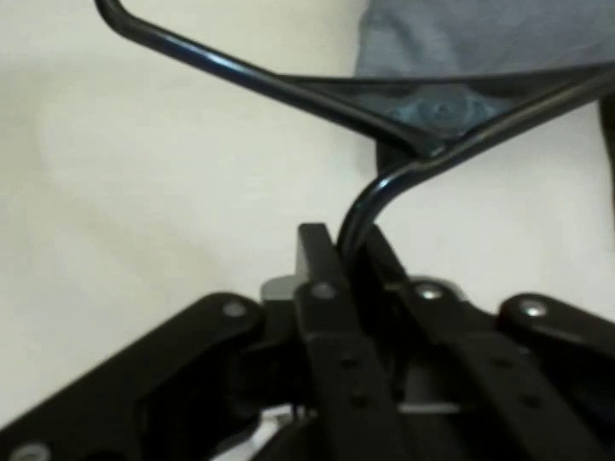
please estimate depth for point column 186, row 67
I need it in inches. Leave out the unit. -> 11.8
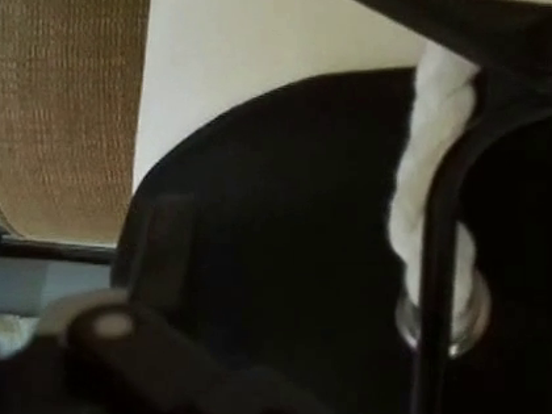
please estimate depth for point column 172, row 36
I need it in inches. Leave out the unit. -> 13.0
